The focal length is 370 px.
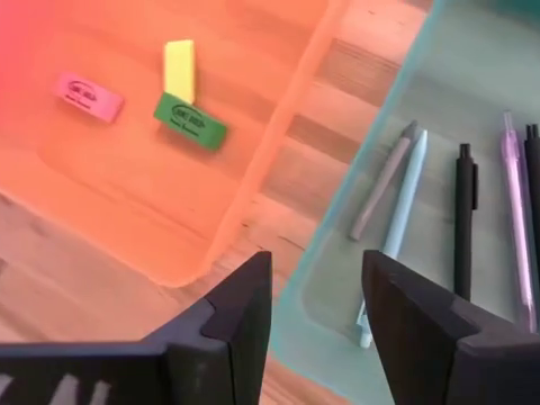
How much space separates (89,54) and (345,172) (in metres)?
0.211

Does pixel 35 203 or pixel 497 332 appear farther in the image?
pixel 35 203

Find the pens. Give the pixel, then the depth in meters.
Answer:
[465,219], 0.225 meters

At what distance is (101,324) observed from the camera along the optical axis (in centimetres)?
27.1

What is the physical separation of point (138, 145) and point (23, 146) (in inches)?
3.64

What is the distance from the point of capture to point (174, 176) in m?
0.266

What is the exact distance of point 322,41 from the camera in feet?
0.807

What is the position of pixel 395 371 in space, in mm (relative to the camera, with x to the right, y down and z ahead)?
(28, 38, 81)

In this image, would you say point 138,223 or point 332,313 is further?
point 138,223

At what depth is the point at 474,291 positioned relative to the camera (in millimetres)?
232

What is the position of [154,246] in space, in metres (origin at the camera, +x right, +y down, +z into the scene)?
(-0.083, 0.032, 0.267)

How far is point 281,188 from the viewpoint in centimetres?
25.4

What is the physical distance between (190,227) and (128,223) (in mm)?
47

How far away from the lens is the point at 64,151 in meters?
0.280

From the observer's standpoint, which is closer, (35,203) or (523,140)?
(523,140)

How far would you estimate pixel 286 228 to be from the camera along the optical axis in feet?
0.830

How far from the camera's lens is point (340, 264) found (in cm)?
24.5

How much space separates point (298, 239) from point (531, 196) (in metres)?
0.152
